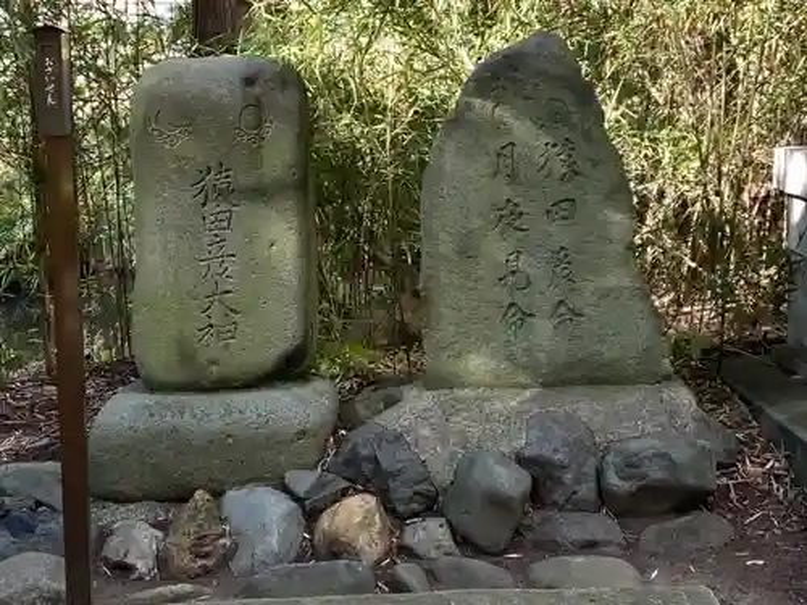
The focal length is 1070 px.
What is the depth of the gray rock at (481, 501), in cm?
293.9
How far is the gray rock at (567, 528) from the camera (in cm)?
296.7
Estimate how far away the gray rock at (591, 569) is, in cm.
273.6
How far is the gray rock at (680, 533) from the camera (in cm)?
297.5
